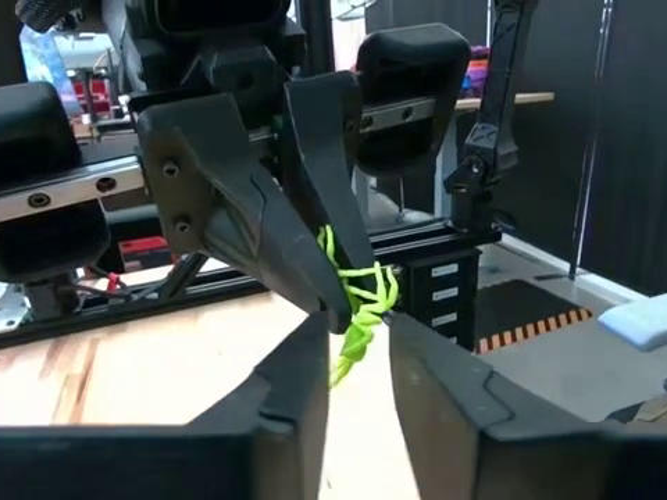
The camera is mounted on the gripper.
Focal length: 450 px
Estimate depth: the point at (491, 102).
0.65 meters
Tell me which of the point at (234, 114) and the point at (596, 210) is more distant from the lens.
the point at (596, 210)
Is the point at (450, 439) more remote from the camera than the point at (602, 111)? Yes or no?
no
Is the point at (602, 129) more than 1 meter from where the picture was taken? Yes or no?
yes
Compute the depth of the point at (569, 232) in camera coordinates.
2.50 meters
